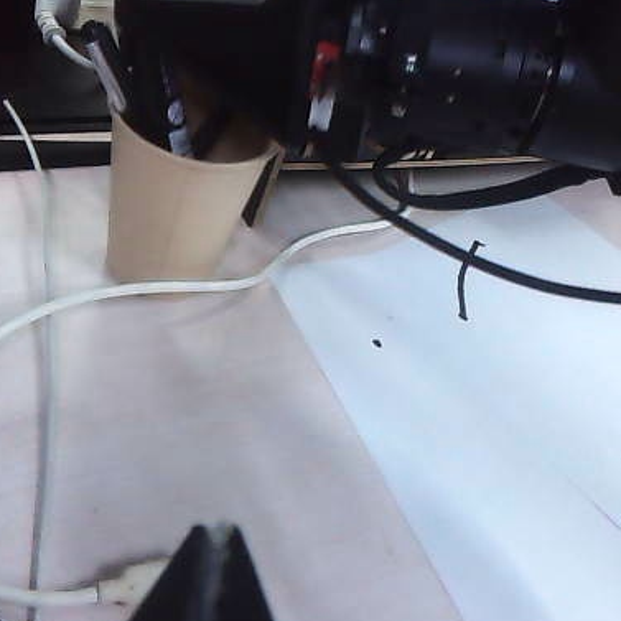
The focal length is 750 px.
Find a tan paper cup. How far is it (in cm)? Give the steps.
Location: (183, 208)
Edge pixels: (109, 196), (237, 226)
Size in pixels = sqrt((237 - 109)**2 + (226 - 196)**2) = 131 px
Physical size ~ 5.9 cm
Depth = focal length * physical size / size in pixels = 750 * 5.9 / 131 = 33.8 cm
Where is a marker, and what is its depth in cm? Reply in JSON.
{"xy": [106, 70], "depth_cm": 28.8}
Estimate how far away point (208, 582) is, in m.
0.090
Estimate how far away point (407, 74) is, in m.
0.251
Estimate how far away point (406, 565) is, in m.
0.299
